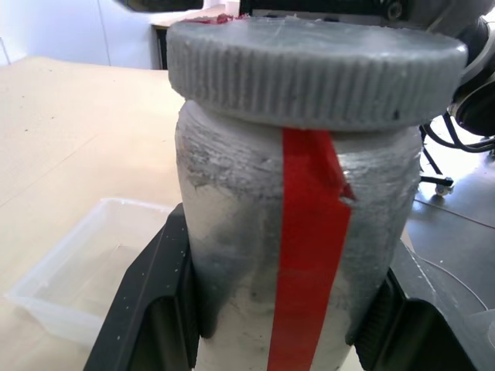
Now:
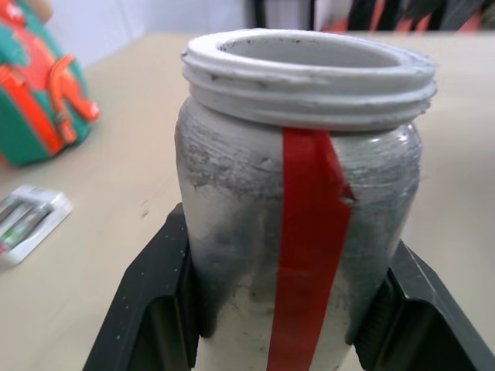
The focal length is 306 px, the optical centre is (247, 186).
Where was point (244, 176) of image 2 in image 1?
moved
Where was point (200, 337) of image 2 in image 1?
on the gripper
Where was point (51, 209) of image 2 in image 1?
out of view
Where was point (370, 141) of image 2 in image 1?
moved
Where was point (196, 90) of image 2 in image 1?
moved
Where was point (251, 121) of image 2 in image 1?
moved
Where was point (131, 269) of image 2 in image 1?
on the gripper
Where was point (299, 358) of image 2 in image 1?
on the gripper
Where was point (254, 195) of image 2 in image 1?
moved
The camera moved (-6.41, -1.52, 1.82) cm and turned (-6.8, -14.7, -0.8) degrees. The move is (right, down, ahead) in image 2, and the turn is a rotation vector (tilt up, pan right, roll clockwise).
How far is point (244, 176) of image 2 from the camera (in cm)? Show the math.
Same point in image 1: it moved, so can't triangulate
Depth ~ 5.3 cm
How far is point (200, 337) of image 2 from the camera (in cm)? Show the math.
Same point in image 1: it moves with the camera, so can't triangulate
Depth ~ 7.5 cm
